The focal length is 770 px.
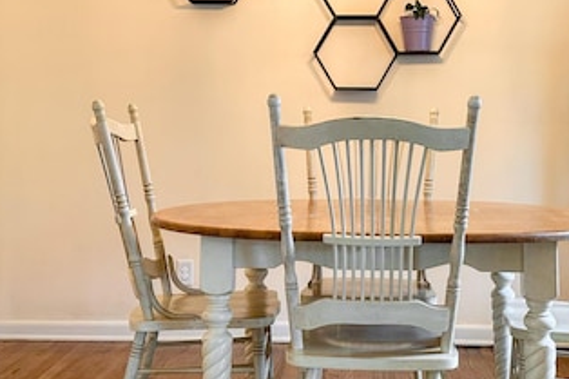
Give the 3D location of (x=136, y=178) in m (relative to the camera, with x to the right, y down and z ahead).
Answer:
(-0.67, -0.05, 3.71)

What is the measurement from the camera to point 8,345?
373cm

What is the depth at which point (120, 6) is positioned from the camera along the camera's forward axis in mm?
3669

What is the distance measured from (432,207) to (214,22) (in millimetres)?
1704

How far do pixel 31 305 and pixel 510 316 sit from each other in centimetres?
252

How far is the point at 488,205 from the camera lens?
241 centimetres

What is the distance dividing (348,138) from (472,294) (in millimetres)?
2091

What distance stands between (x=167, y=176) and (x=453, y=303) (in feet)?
7.14

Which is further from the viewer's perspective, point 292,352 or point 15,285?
point 15,285

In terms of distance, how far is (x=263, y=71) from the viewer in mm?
3584

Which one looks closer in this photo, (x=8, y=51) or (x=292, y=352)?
(x=292, y=352)

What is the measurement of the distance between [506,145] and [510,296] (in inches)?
51.1

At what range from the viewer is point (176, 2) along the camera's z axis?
3631 mm

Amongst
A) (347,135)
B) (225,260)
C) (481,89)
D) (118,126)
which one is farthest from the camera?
(481,89)

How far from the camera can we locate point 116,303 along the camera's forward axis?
376cm

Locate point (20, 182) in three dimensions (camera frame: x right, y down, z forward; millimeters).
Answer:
(-1206, -38, 3789)

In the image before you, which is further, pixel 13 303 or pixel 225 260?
pixel 13 303

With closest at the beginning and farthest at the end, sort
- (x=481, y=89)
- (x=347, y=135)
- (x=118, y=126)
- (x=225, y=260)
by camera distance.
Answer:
1. (x=347, y=135)
2. (x=225, y=260)
3. (x=118, y=126)
4. (x=481, y=89)

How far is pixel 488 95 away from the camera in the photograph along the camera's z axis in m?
3.44

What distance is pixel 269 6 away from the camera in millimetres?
3559

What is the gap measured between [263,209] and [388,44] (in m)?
1.50

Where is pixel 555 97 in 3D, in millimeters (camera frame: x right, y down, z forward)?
(1248, -426, 3407)

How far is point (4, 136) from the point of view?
12.4 ft
